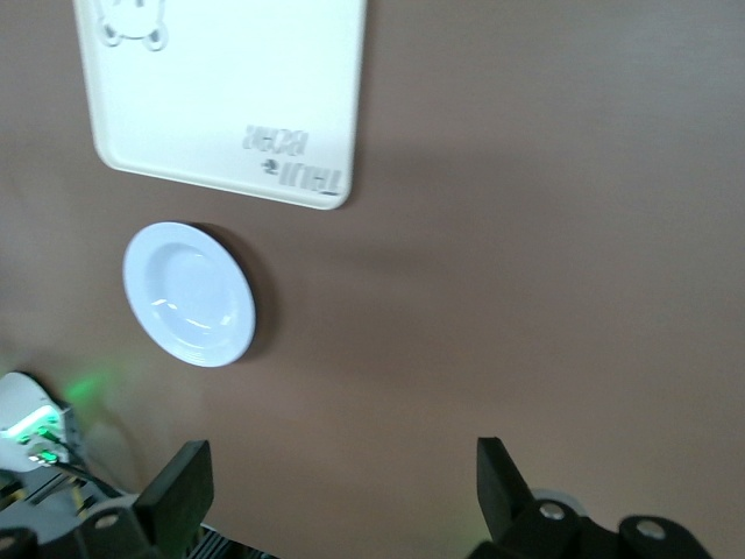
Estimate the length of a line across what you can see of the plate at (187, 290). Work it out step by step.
Actual size ≈ 21.7 cm
Edge pixels: (145, 229), (233, 360)
Size in pixels = √((233 - 145)² + (360 - 229)²) = 158 px
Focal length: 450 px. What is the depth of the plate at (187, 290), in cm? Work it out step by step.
Distance = focal length × actual size / size in pixels = 450 × 21.7 / 158 = 61.8 cm
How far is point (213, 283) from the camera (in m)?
0.629
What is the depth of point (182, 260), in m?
0.633
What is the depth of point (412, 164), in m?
0.491
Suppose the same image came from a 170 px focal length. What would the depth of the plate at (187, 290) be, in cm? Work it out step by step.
Distance = focal length × actual size / size in pixels = 170 × 21.7 / 158 = 23.3 cm
